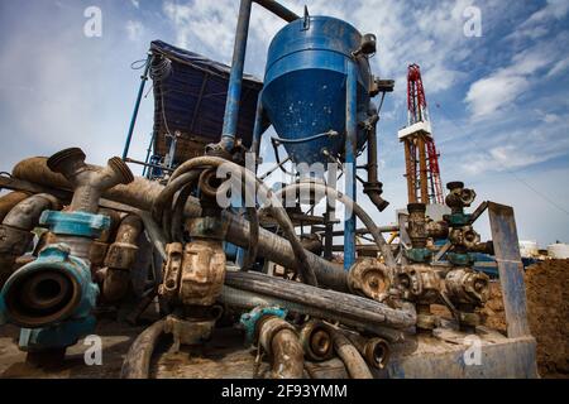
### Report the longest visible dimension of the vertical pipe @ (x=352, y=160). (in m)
~2.20 m

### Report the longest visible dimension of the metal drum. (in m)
~1.68 m

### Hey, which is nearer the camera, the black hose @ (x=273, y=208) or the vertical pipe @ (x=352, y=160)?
the black hose

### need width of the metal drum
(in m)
~1.17 m

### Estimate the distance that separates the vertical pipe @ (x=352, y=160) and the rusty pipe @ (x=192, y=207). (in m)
~1.91 m

